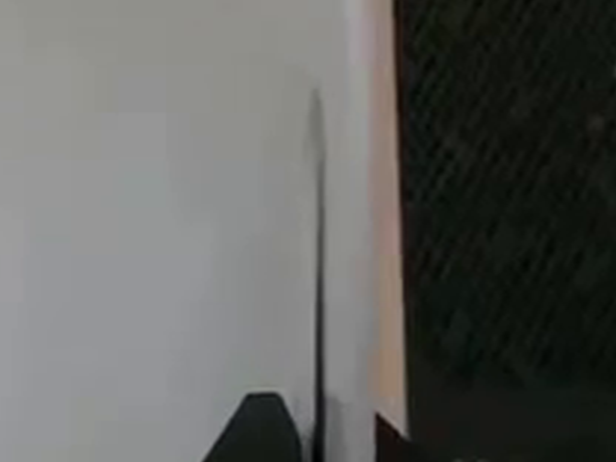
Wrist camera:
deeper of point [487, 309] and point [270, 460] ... Point [487, 309]
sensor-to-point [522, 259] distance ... 29.0 cm
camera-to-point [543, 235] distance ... 29.3 cm
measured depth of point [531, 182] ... 29.6 cm
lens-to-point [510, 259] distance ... 28.9 cm
